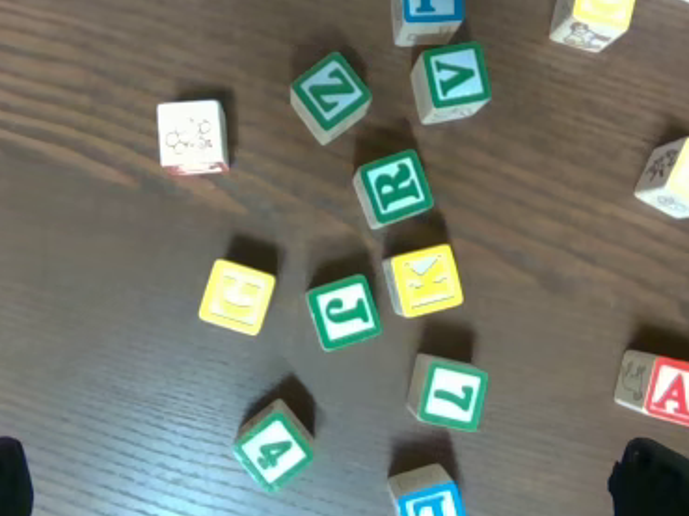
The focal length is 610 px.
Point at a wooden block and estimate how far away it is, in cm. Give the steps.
Pixel: (272, 440)
Edges: (245, 469), (301, 425)
Apparent size = √((301 − 245)² + (469 − 425)²) = 71 px
Physical size ≈ 3.3 cm
Distance from the camera = focal length × physical size ÷ apparent size = 610 × 3.3 ÷ 71 = 28.4 cm
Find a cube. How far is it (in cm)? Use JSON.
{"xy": [427, 496], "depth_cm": 28.9}
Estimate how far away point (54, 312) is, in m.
0.315
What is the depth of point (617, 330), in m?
0.325
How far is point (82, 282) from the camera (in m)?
0.316
